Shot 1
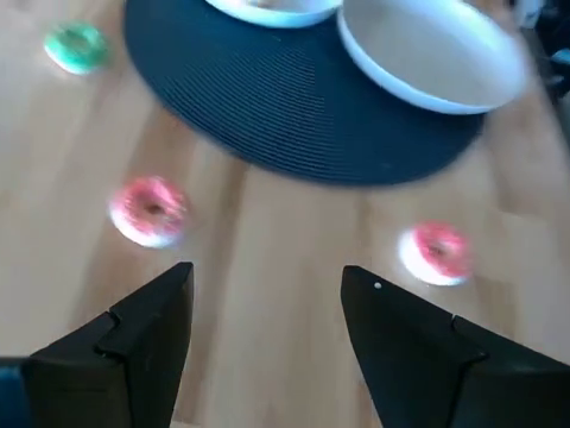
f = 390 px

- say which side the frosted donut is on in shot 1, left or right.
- Left.
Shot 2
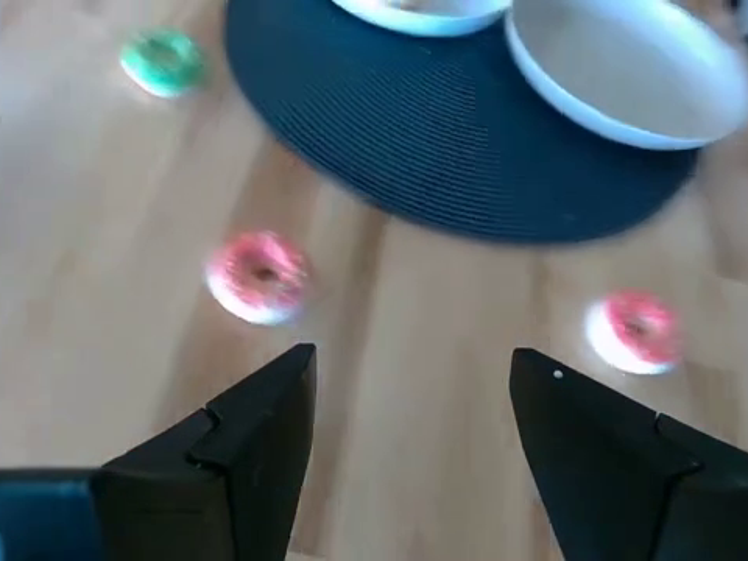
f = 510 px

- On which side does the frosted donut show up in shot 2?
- Left.
